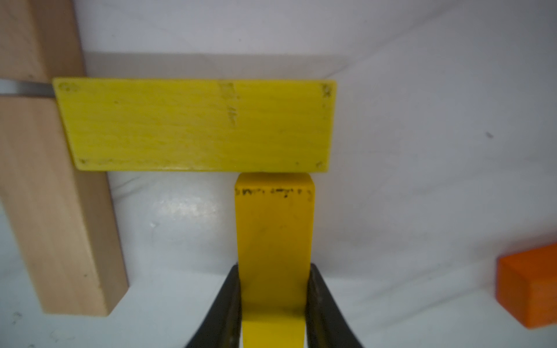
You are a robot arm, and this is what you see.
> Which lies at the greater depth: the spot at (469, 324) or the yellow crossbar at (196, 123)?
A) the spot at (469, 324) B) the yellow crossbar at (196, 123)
A) the spot at (469, 324)
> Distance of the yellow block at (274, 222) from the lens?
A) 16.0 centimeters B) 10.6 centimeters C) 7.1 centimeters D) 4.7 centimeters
C) 7.1 centimeters
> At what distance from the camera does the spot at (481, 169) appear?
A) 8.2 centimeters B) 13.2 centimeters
A) 8.2 centimeters
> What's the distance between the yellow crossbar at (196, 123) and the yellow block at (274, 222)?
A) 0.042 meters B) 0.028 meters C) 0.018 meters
A) 0.042 meters
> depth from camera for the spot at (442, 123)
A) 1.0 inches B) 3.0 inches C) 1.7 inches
B) 3.0 inches
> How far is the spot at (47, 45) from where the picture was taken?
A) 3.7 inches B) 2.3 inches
B) 2.3 inches
